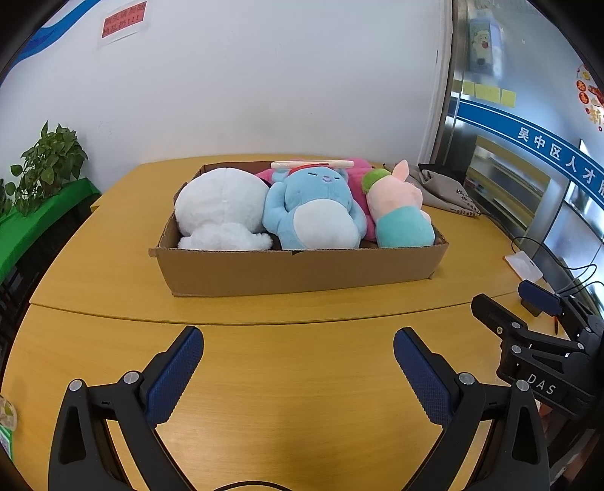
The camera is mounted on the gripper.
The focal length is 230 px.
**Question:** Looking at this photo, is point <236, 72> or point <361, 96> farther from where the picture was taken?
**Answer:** point <361, 96>

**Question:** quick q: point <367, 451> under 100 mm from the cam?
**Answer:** No

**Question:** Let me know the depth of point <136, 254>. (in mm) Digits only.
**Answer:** 368

